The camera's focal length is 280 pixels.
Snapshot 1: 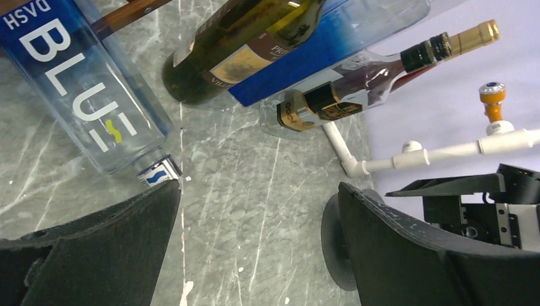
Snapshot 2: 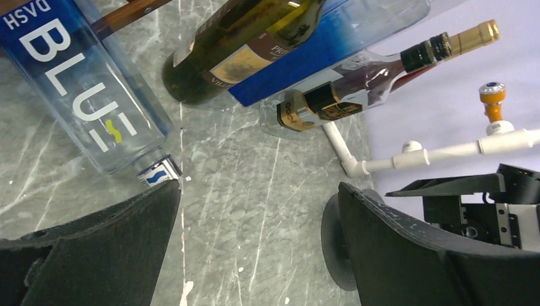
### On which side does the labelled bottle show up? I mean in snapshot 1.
left

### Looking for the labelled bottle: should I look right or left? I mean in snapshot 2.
left

